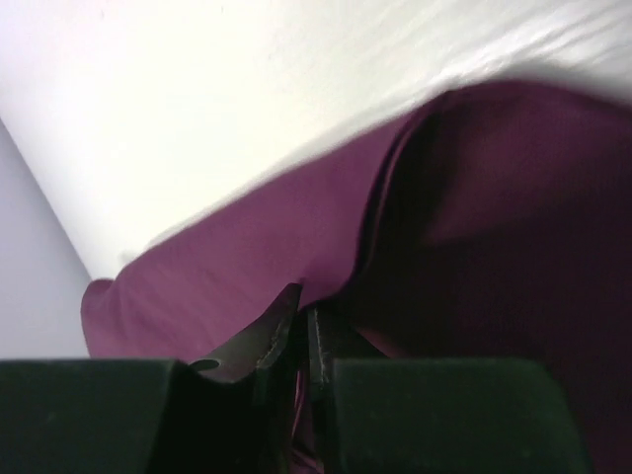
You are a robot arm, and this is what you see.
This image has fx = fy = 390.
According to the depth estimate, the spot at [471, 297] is 3.8 inches from the camera.
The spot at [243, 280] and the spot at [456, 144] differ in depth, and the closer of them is the spot at [456, 144].
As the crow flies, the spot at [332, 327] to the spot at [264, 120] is 2.9 inches.
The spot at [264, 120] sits 5.2 inches from the camera.
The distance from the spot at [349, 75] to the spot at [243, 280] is 4.0 inches.
